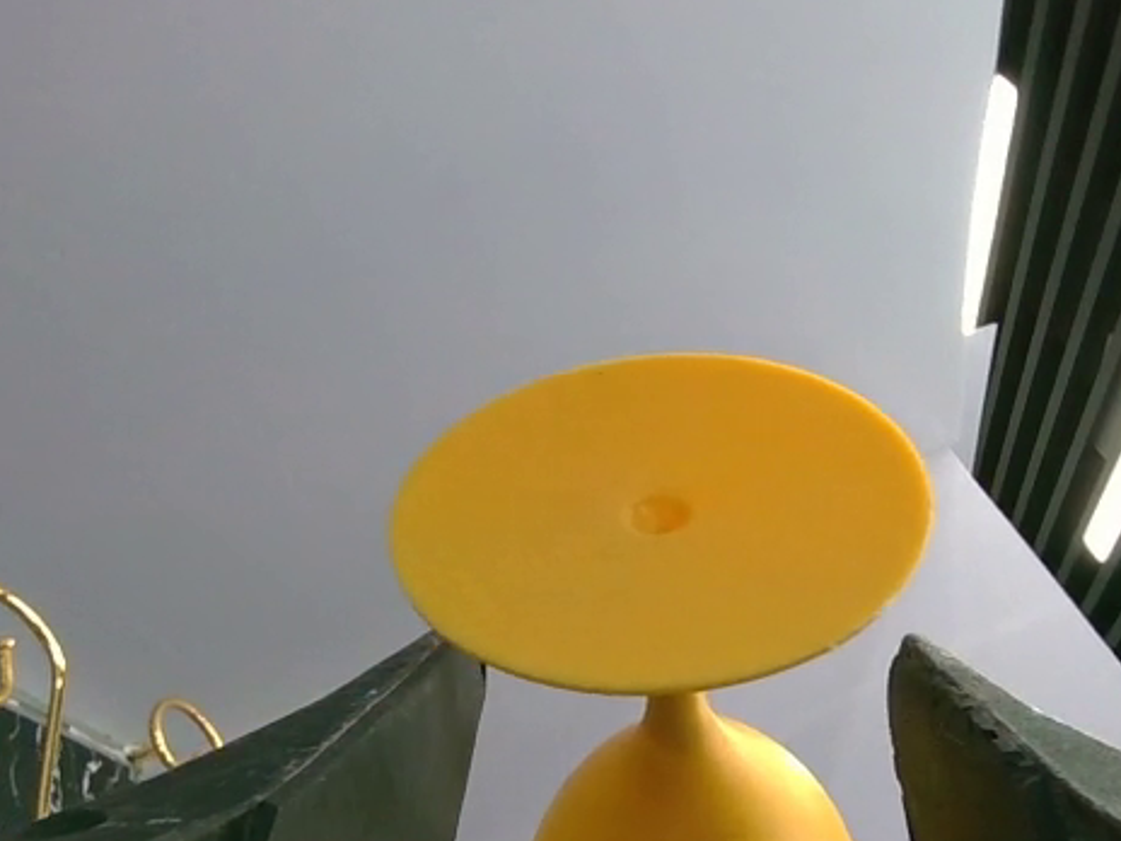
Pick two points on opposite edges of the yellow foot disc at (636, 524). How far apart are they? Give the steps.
Physical span ≈ 6.8 cm
Endpoints: (392, 524), (926, 524)
Apparent span = 926 - 392 = 534 px
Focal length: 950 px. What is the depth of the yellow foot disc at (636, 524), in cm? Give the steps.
Depth = focal length · physical span / apparent span = 950 · 6.8 / 534 = 12.1 cm
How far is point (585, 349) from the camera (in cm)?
81.1
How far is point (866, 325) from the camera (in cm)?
93.0
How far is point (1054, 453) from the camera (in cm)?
330.7
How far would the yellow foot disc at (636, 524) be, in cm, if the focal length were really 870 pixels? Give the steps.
Depth = focal length · physical span / apparent span = 870 · 6.8 / 534 = 11.1 cm
